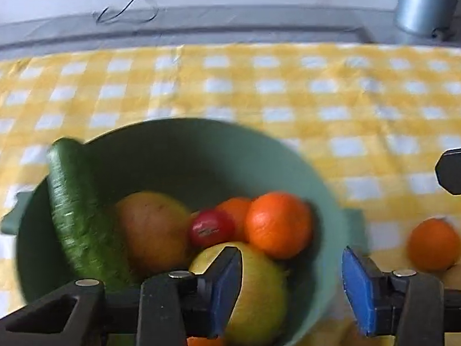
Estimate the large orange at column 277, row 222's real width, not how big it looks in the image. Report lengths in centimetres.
4.2 cm
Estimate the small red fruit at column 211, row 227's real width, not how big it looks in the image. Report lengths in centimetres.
2.9 cm
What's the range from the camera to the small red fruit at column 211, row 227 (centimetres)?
26.0 cm
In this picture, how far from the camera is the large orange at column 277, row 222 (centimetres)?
25.9 cm
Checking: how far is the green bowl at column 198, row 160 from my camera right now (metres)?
0.316 m
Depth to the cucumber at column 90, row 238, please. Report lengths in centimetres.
22.3 cm
